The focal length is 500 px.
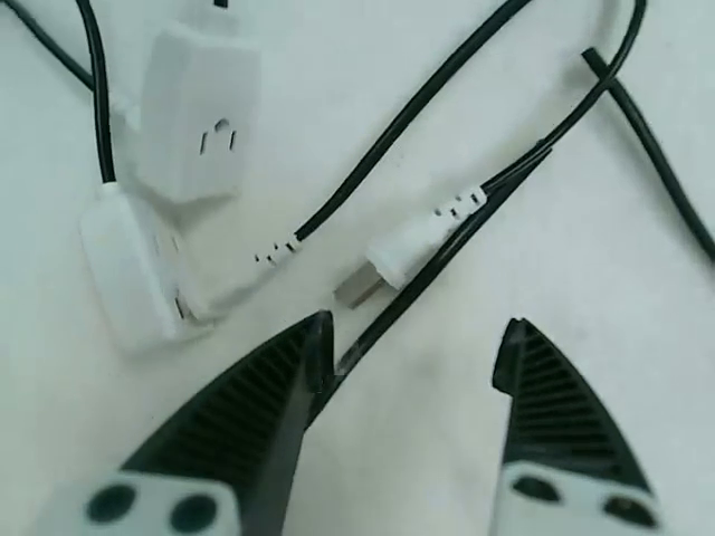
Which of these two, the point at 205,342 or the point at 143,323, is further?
the point at 205,342

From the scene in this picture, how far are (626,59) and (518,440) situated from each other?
0.123 meters

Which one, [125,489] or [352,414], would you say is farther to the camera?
[352,414]

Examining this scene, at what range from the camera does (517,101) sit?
0.157 meters

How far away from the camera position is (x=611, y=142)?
0.494 ft

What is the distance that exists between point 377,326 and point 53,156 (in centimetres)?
14.4

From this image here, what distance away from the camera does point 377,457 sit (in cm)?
16.2

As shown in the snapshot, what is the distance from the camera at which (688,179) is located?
14.6cm

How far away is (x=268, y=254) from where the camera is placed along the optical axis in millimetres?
166

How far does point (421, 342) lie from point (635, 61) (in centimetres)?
10.6

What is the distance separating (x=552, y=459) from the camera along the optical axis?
8.2 cm

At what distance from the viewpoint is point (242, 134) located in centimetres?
16.7

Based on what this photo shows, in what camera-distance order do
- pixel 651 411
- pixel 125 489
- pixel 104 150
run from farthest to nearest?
pixel 104 150
pixel 651 411
pixel 125 489

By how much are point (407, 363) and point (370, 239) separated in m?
0.042

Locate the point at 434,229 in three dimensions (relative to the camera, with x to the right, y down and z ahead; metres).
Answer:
(0.021, -0.012, 0.161)

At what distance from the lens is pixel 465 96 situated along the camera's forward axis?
161 millimetres

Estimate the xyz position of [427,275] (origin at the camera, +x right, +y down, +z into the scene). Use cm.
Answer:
(1.8, 0.2, 15.9)

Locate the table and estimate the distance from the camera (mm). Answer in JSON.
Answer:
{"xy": [626, 369], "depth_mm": 147}
